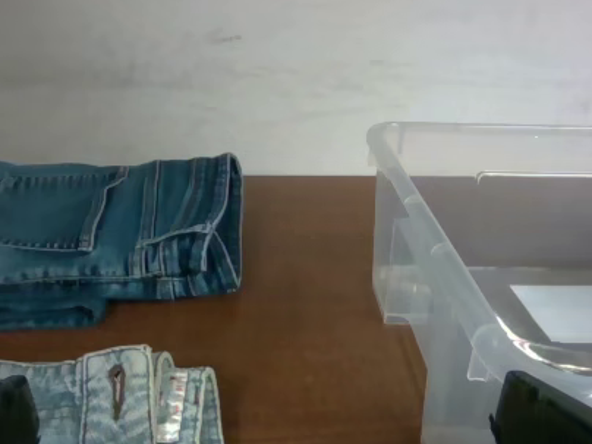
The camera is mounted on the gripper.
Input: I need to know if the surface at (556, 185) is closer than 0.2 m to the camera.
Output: Nope.
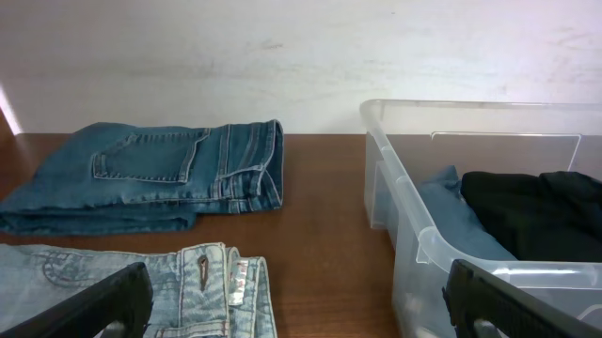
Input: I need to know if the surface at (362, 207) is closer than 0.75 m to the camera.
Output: Yep.
